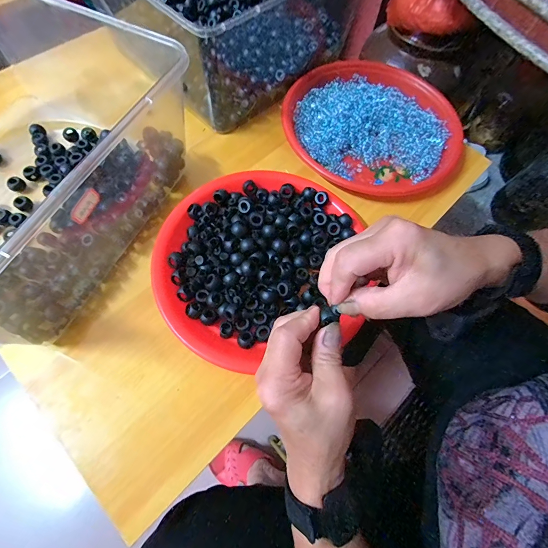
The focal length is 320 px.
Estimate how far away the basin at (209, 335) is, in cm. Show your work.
Opposite edges: (160, 228), (365, 228)
Physical size ≈ 22.2 cm
Size in pixels = 365 - 160 = 205 px
Distance from the camera = focal length · physical size / size in pixels = 320 · 22.2 / 205 = 34.7 cm
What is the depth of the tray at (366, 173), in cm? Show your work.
Opposite edges: (283, 129), (463, 129)
Physical size ≈ 25.0 cm
Size in pixels = 463 - 283 = 180 px
Distance from the camera = focal length · physical size / size in pixels = 320 · 25.0 / 180 = 44.4 cm
